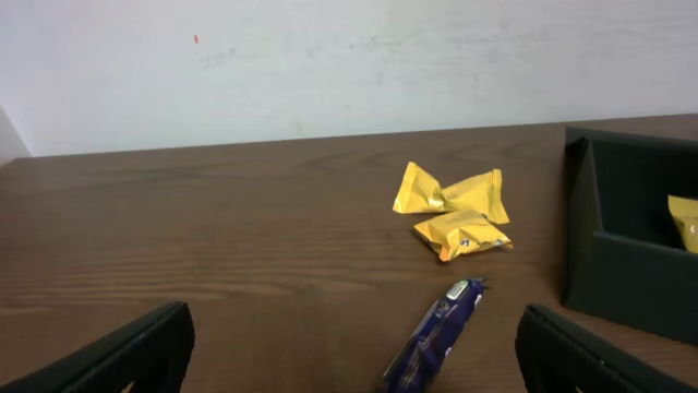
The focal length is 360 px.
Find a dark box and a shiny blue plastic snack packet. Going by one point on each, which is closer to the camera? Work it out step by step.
Dark box: at (630, 277), depth ≈ 24.2 cm
Shiny blue plastic snack packet: at (416, 366), depth ≈ 21.6 cm
Comparison: 21.6 < 24.2
Answer: shiny blue plastic snack packet
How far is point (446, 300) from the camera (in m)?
0.253
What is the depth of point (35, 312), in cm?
30.8
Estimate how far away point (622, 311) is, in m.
0.261
